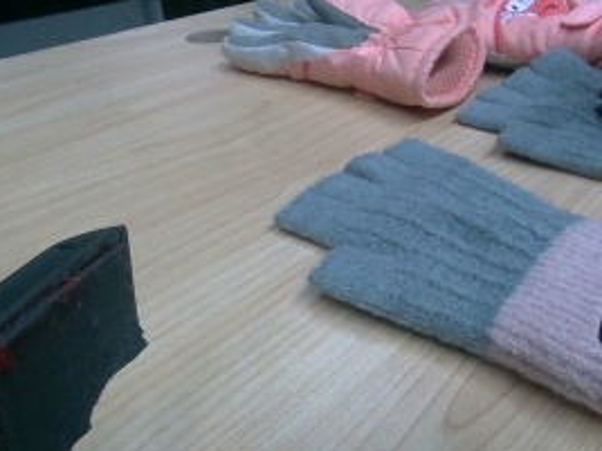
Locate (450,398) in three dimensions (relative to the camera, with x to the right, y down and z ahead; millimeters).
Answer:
(45, 52, 144)

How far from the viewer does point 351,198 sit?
0.705 feet

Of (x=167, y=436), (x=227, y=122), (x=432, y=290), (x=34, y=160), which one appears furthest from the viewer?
(x=227, y=122)

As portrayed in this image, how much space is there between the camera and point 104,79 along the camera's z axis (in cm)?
38.4

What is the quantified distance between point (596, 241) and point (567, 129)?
0.113m

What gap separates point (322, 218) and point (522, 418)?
10.7cm

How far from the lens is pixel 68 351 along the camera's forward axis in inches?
2.79

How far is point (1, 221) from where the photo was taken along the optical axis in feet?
0.763

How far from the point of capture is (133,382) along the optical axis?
0.155 m

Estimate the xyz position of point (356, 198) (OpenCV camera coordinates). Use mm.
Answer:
(24, -12, 215)

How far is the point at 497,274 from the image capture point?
0.168 m

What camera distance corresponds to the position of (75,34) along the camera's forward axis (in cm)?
148.6

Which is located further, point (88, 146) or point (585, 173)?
point (88, 146)

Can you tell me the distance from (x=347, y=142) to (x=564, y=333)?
170mm

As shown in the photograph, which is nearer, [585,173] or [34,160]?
[585,173]

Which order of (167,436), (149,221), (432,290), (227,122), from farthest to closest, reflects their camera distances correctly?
(227,122) → (149,221) → (432,290) → (167,436)

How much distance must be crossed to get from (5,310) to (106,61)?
40.7 centimetres

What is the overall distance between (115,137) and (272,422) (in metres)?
0.219

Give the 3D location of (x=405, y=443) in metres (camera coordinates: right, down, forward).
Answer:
(0.029, 0.061, 0.133)

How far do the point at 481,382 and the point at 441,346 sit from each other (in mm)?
17

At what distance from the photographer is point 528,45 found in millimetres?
328

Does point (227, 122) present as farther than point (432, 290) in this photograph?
Yes

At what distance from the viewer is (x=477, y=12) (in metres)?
0.346
